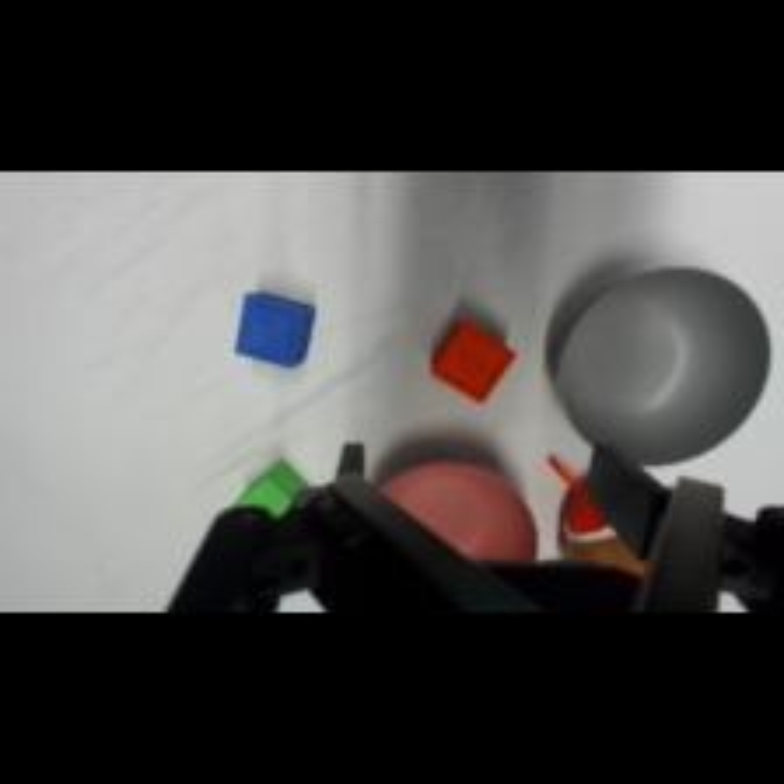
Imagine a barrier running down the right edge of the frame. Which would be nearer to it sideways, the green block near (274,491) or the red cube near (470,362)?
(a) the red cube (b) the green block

(a)

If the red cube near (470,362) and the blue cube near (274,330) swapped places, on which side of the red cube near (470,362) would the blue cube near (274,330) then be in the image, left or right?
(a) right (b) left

(a)

